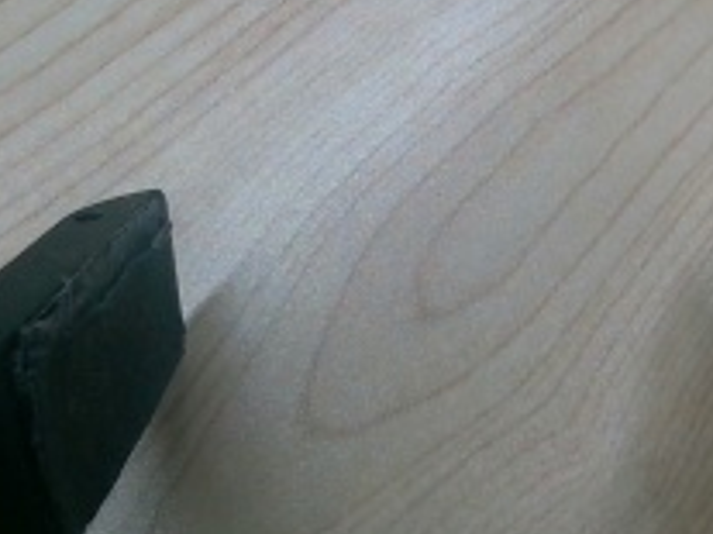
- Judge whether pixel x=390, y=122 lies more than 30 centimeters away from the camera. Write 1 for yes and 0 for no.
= 0
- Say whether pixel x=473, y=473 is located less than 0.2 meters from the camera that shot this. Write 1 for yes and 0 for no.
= 1
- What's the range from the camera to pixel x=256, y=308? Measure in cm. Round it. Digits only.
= 11
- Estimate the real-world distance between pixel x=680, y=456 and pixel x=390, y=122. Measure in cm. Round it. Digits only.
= 6
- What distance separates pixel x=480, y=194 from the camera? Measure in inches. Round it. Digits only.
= 4
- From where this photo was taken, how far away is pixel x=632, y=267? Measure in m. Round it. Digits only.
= 0.11
